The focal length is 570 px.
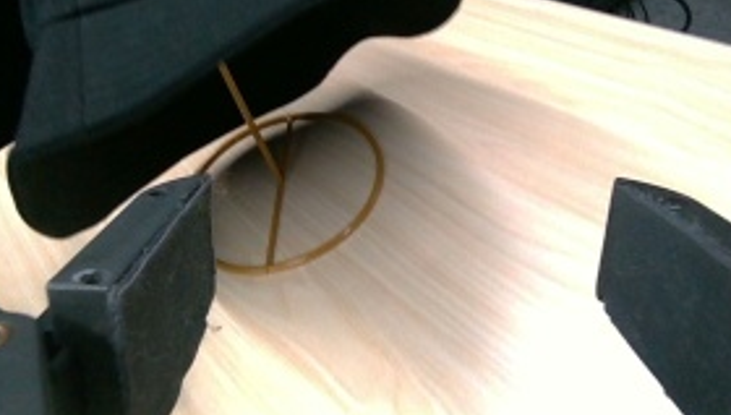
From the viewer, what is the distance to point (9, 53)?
1035 millimetres

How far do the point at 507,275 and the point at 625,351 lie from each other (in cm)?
7.3

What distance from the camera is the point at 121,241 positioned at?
74mm

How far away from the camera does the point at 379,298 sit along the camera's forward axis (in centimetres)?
35.2

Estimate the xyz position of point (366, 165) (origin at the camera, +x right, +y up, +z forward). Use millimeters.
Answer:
(1, 32, 427)

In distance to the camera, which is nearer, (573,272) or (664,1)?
(573,272)

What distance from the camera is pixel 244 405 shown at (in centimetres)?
32.9

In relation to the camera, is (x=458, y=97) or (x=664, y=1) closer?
(x=458, y=97)

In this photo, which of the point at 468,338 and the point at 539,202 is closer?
the point at 468,338

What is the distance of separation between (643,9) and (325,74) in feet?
4.46

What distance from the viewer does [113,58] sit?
0.20 metres

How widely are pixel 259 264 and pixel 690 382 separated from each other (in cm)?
33.1

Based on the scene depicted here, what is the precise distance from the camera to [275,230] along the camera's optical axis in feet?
1.33

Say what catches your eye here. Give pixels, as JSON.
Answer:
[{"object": "thin brass wire stand", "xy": [283, 199]}]

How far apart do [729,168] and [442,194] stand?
178 millimetres

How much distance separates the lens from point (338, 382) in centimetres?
32.5

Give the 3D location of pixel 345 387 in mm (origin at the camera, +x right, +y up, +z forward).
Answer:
(-11, -99, 322)

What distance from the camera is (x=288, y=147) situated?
0.46 metres
